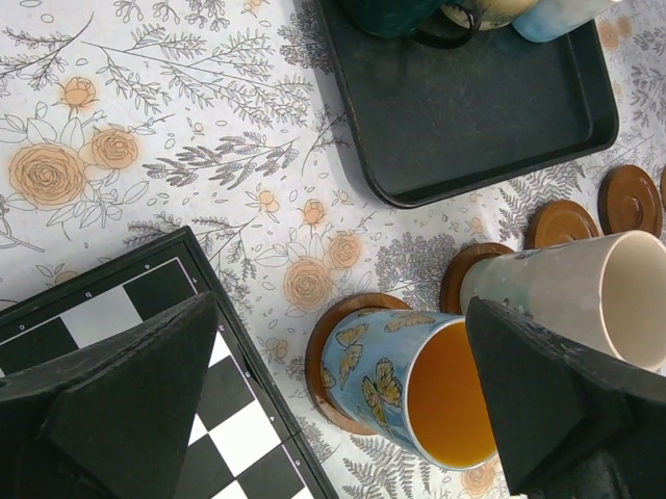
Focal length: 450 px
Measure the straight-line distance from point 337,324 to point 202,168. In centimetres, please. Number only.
14.7

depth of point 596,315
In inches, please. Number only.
10.4

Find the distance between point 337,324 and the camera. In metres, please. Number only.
0.330

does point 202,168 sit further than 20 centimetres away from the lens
Yes.

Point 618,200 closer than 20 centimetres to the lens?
No.

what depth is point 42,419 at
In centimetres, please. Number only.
6.2

